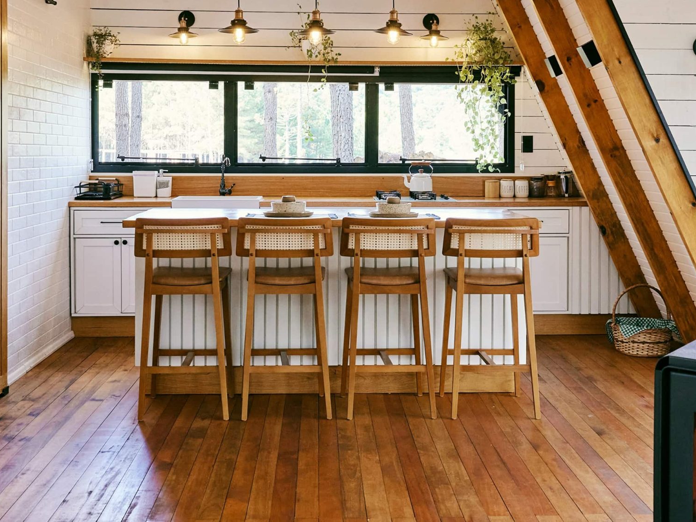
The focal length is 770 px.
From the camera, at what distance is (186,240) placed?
378 centimetres

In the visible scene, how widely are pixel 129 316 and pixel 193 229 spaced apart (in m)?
2.28

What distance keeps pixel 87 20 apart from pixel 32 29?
1368 millimetres

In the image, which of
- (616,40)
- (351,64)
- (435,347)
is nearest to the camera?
(616,40)

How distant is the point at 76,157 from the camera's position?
19.4 ft

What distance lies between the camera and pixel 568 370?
4.90 meters

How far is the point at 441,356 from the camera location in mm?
4032

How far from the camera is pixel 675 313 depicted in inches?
197

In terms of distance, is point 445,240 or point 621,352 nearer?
point 445,240

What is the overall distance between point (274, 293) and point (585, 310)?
3002mm

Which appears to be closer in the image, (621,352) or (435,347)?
(435,347)

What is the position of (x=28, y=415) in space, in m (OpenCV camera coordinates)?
(-1.63, 0.79, 3.91)

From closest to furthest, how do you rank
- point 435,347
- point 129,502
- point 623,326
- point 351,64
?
point 129,502, point 435,347, point 623,326, point 351,64

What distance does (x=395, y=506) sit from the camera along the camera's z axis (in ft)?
9.43

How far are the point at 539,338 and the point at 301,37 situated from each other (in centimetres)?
301

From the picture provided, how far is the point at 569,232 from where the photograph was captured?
5.78 metres

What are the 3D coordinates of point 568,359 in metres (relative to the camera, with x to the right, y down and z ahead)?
(1.49, 0.66, 5.18)

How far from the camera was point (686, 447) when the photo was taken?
2106mm

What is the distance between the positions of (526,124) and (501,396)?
284cm

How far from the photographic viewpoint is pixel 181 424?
12.5 feet

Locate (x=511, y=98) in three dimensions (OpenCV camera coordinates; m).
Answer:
(1.35, -1.35, 6.36)

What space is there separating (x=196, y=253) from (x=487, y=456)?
1671 millimetres

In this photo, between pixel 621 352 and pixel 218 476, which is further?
pixel 621 352
